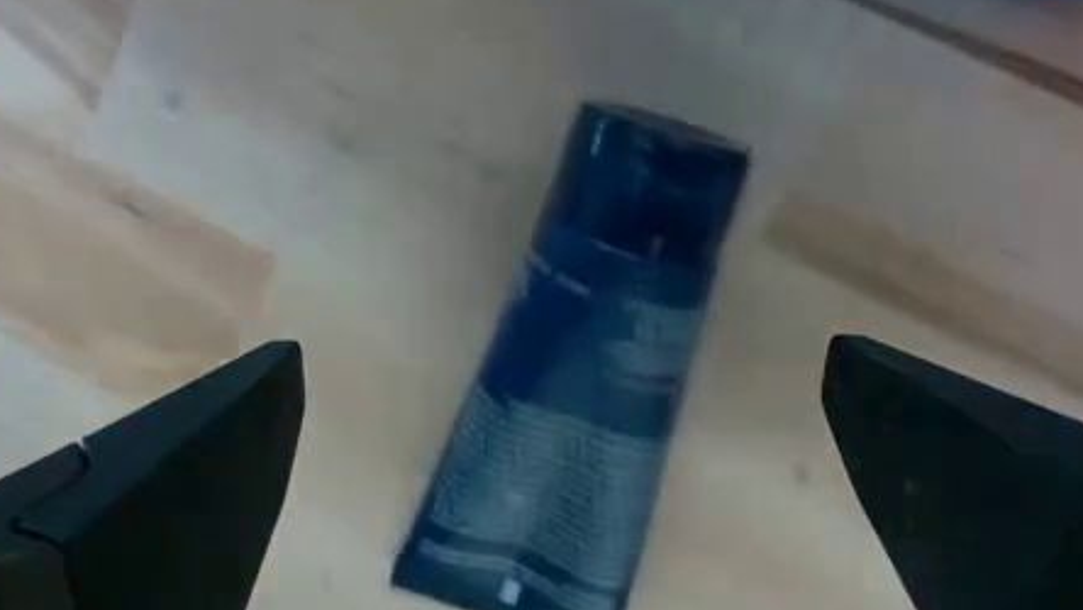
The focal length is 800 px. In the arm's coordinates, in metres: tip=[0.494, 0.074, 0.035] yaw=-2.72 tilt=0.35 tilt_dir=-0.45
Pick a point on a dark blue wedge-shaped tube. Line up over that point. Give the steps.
Dark blue wedge-shaped tube: pixel (581, 384)
Where the gripper would land: (600, 353)
Offset right in the image ≈ -0.004 m
Offset up in the image ≈ -0.006 m
Image right, in the arm's axes = (cos(yaw), sin(yaw)) = (cos(-2.72), sin(-2.72)) = (-0.912, -0.409)
Image up, in the arm's axes = (-sin(yaw), cos(yaw)) = (0.409, -0.912)
Move = offset right × image right + offset up × image up = -0.004 × (-0.912, -0.409) + (-0.006) × (0.409, -0.912) = (0.001, 0.007) m
Goal = tip + move = (0.494, 0.074) + (0.001, 0.007) = (0.495, 0.081) m
Distance to move = √(0.001² + 0.007²) = 0.007 m
Lined up before moving (within 0.02 m)? 0.007 < 0.02, so yes
